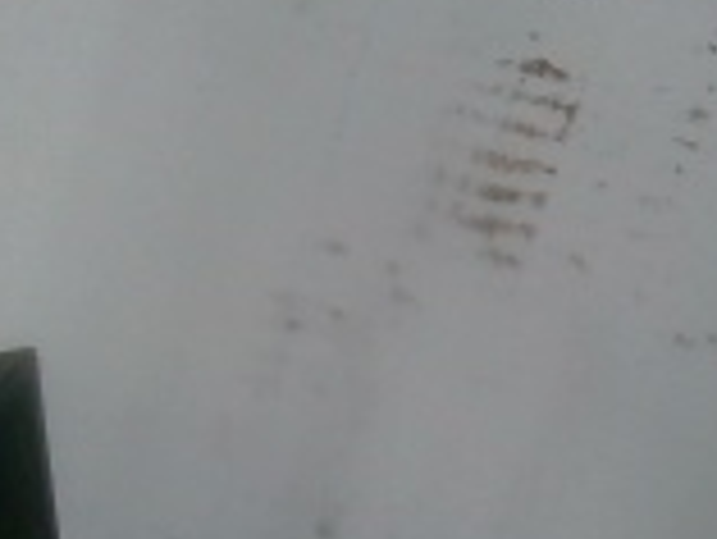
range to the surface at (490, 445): 34.8 centimetres
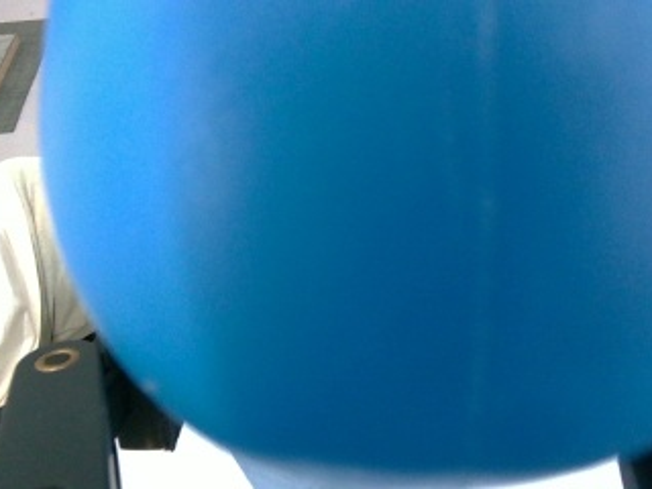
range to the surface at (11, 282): 31.6 centimetres
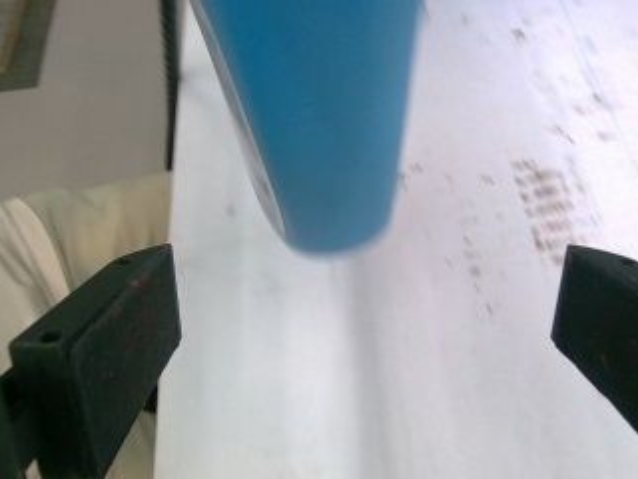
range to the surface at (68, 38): 138.4 centimetres
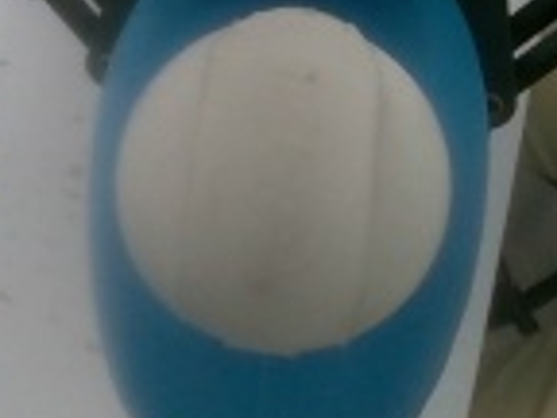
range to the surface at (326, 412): 11.0 centimetres
